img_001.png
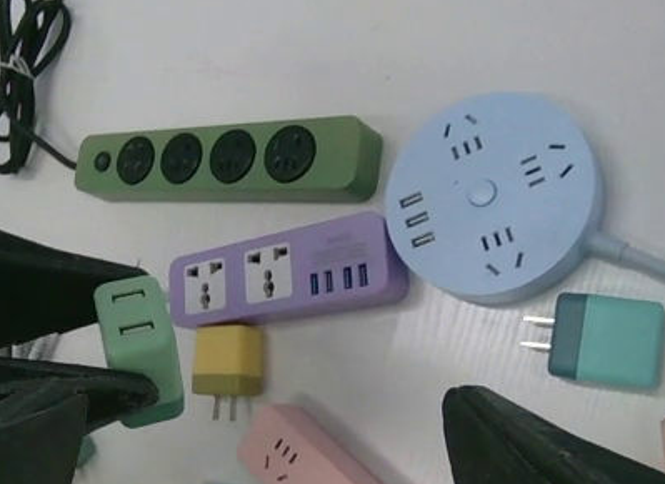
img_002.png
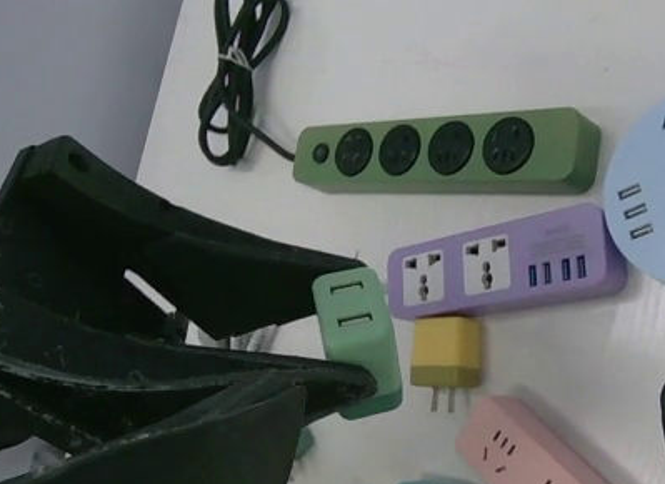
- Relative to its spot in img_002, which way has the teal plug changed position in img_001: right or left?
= left
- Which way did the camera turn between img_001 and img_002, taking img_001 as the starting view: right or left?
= left
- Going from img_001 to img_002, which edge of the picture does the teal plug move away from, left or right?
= left
